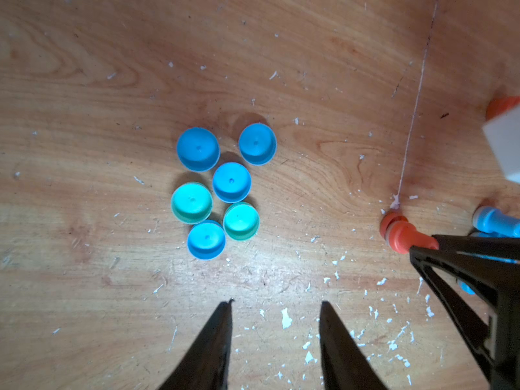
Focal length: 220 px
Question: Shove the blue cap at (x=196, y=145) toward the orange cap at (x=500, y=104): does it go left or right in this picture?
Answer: right

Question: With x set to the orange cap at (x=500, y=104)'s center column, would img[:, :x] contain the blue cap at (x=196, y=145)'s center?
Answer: yes

